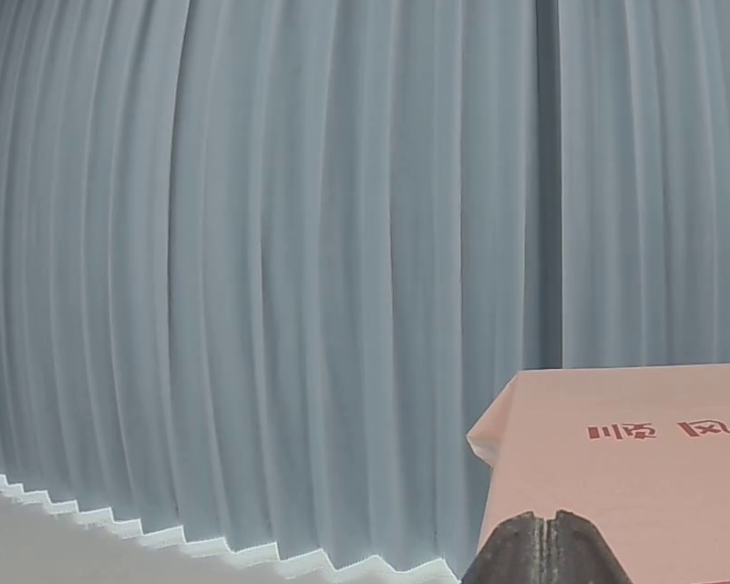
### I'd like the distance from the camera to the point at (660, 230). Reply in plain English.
That's 106.3 centimeters.

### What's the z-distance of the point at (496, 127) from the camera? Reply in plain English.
About 120.3 centimeters from the camera.

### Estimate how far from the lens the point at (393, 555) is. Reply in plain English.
Close to 140.6 centimeters.

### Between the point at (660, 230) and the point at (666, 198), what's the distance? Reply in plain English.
I get 10.0 centimeters.

